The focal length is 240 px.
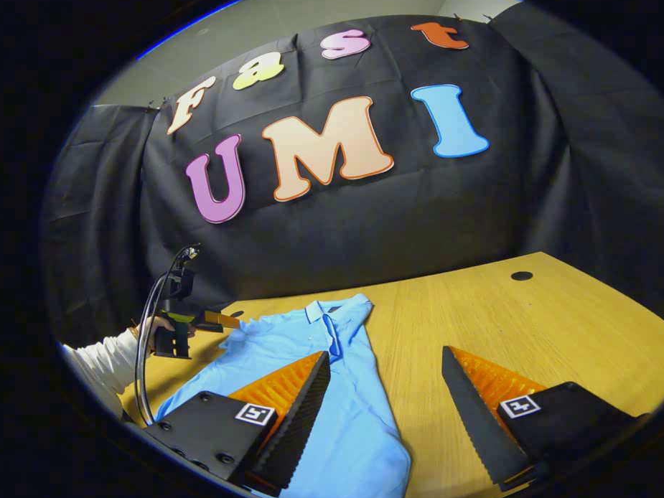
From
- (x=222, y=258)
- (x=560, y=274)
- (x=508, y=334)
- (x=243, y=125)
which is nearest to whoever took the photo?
(x=508, y=334)

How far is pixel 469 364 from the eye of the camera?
0.097 m

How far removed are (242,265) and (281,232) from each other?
21.5 cm

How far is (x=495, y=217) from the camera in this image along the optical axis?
0.526 meters

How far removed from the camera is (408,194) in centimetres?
58.9

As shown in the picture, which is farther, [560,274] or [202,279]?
[202,279]

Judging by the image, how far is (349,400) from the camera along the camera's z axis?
233 mm

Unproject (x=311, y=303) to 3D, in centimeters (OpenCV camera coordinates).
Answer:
(-6.7, 18.2, 67.1)

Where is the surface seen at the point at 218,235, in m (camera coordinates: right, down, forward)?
(-0.417, -0.058, 0.762)

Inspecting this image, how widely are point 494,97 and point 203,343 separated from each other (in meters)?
1.204

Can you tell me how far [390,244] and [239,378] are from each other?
0.539 metres

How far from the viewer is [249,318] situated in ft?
2.135

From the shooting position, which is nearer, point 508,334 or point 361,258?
point 508,334

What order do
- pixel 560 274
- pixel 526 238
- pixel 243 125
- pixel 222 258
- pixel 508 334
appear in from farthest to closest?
1. pixel 222 258
2. pixel 243 125
3. pixel 526 238
4. pixel 560 274
5. pixel 508 334

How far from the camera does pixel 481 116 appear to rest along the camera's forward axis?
0.473 meters

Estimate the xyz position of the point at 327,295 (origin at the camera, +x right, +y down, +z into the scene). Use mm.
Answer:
(-17, 163, 708)

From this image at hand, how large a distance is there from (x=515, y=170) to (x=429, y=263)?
1.388 ft

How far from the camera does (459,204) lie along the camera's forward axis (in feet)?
1.811

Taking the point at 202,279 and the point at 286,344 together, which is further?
the point at 202,279

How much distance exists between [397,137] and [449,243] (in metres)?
0.385

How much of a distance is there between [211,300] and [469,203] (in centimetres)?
102.1

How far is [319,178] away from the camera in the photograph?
642 mm

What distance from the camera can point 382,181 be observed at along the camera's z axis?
60.3cm
